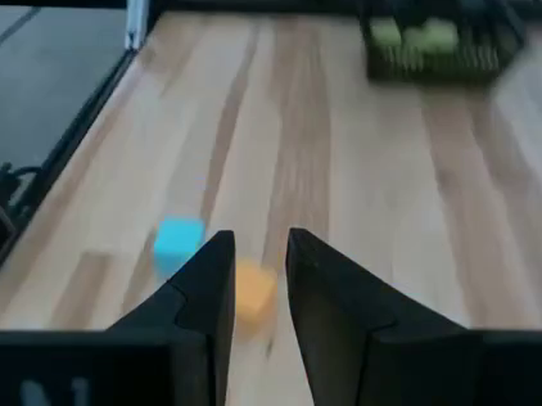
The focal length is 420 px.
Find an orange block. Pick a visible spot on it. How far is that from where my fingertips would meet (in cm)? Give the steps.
Where the fingertips would meet: pixel (262, 249), depth ≈ 10.9 cm
Orange block: pixel (254, 278), depth ≈ 24.4 cm
Forward = object depth − fingertip depth = 24.4 − 10.9 = 13.5 cm
Right of the fingertips ≈ 0.9 cm
Down from the fingertips ≈ 4.0 cm
Total distance = √(forward² + right² + down²) = √(13.5² + 0.9² + 4.0²) = 14.1 cm
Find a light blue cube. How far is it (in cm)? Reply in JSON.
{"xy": [180, 234], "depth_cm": 26.8}
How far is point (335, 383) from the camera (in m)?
0.078
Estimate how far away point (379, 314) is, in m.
0.064
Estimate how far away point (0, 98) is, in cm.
162.8
